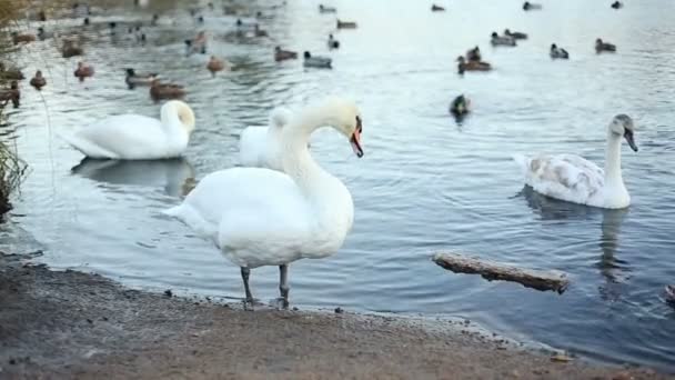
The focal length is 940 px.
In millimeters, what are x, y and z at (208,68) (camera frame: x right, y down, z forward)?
(-3992, -3752, 28906)

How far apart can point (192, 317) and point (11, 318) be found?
58.4 inches

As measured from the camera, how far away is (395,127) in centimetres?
1830

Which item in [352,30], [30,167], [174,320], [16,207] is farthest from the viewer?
[352,30]

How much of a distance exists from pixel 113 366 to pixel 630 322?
14.5ft

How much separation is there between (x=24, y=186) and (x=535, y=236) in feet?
25.5

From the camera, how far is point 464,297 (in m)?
8.89

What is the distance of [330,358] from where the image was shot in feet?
22.5

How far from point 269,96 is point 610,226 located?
12.3m

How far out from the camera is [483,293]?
8930 millimetres

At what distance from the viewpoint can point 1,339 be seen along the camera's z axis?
23.9 feet

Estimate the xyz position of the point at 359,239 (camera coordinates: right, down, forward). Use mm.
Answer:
(257, 586, 11109)

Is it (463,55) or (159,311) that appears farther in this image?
(463,55)

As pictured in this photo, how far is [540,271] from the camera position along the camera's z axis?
940cm

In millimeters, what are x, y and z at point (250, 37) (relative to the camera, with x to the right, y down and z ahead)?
(-3655, -6403, 39281)

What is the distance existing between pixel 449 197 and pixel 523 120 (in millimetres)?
6141

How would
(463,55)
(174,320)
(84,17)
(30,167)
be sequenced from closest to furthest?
(174,320)
(30,167)
(463,55)
(84,17)

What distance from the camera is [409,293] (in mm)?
9141

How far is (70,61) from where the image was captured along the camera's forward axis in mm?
30953

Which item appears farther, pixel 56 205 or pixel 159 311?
pixel 56 205

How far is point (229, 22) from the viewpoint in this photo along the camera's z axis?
4722 centimetres

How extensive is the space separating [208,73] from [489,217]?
17958mm
